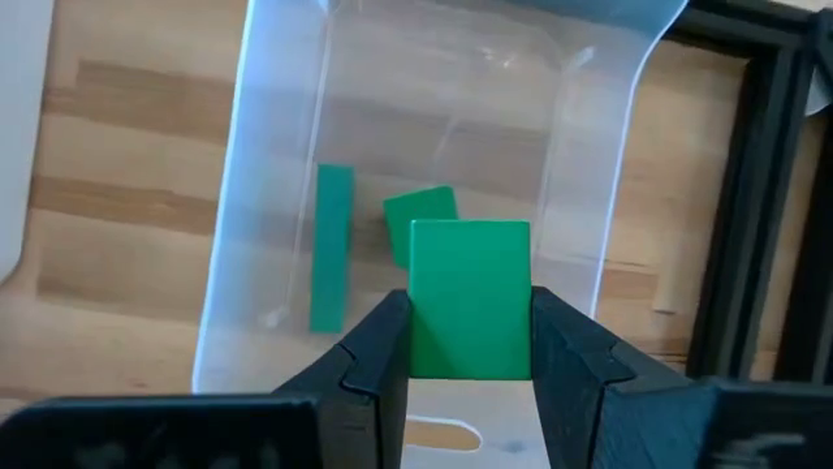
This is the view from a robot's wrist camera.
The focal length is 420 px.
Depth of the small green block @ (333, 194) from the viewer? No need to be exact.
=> around 0.18 m
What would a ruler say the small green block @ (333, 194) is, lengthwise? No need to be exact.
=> around 0.07 m
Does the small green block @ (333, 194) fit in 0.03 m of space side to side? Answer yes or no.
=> yes
